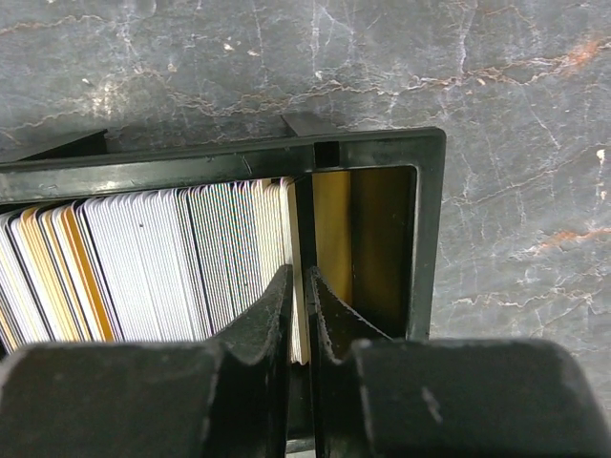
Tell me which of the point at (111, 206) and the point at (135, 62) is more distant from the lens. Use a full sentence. For the point at (111, 206) versus the point at (135, 62), the deeper object is the point at (135, 62).
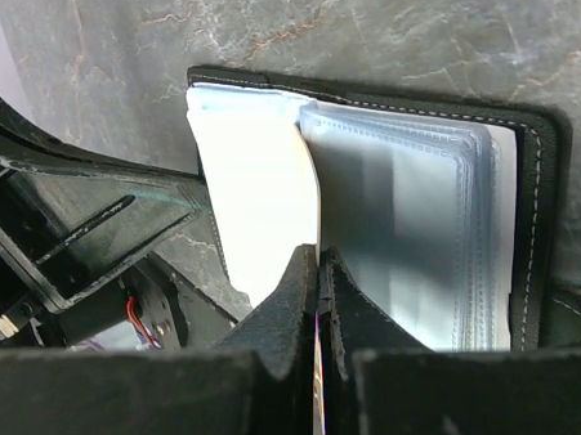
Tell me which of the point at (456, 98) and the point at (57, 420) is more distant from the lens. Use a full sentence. For the point at (456, 98) versus the point at (57, 420), the deeper object is the point at (456, 98).
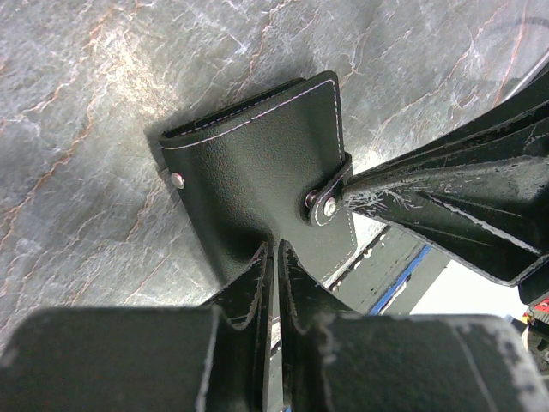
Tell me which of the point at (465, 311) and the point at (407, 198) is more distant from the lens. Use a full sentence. For the point at (465, 311) versus the point at (407, 198), the deeper object is the point at (465, 311).
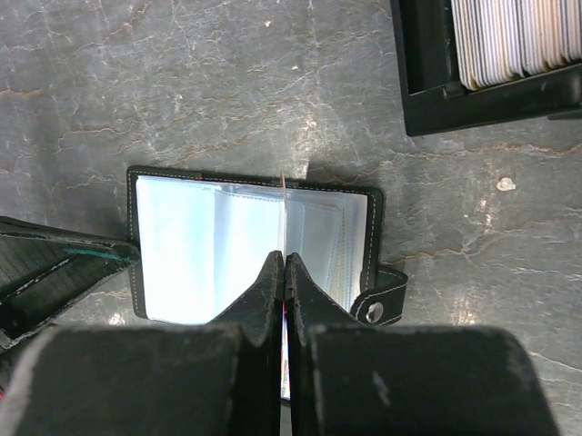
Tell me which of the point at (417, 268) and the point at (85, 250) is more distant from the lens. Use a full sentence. For the point at (417, 268) versus the point at (85, 250), the deeper object is the point at (85, 250).
